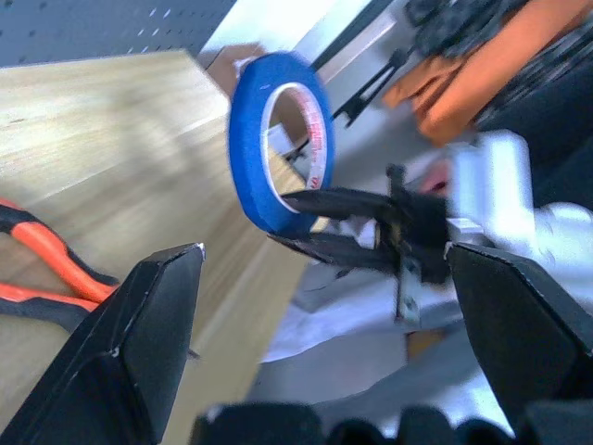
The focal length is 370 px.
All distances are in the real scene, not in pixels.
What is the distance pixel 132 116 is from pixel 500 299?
0.327 meters

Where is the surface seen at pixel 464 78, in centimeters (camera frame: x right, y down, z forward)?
(45.9, -39.9, 99.0)

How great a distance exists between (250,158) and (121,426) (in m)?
0.140

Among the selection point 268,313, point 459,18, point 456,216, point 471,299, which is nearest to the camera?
point 471,299

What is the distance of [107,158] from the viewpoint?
0.280 m

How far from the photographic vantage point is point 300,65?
8.70 inches

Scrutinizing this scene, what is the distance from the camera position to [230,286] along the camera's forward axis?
30.3 cm

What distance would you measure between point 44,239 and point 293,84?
169 millimetres

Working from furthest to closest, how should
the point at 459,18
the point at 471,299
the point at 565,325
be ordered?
the point at 459,18, the point at 471,299, the point at 565,325

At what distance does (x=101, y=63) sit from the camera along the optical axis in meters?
0.325

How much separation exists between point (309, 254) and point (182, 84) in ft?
0.934

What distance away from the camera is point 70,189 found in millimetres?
245

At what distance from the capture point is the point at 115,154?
0.287 m

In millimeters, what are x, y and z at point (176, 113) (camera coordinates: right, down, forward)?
(-121, -112, 367)

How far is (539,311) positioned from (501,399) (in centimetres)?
2.5

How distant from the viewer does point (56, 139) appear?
10.11 inches

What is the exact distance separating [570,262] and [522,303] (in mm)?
107

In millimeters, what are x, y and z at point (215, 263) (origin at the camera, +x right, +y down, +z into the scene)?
(-67, 33, 303)

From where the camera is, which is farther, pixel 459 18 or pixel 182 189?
pixel 459 18

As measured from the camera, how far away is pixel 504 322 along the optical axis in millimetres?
79

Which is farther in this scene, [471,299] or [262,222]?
[262,222]

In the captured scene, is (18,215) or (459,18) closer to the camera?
(18,215)

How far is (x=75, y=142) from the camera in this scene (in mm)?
267
